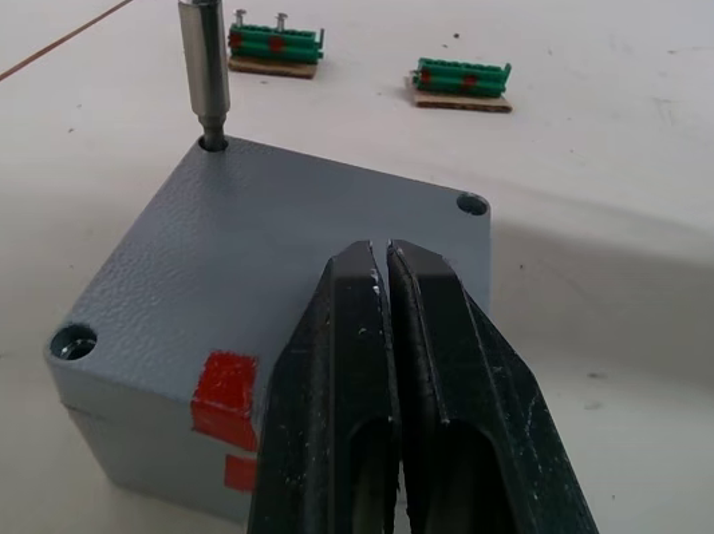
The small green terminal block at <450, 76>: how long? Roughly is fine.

Roughly 50 millimetres.

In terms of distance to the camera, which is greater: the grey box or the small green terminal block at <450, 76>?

That would be the small green terminal block.

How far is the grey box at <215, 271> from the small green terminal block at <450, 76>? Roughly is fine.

199 millimetres

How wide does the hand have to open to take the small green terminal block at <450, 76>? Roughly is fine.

Maybe 16 millimetres.

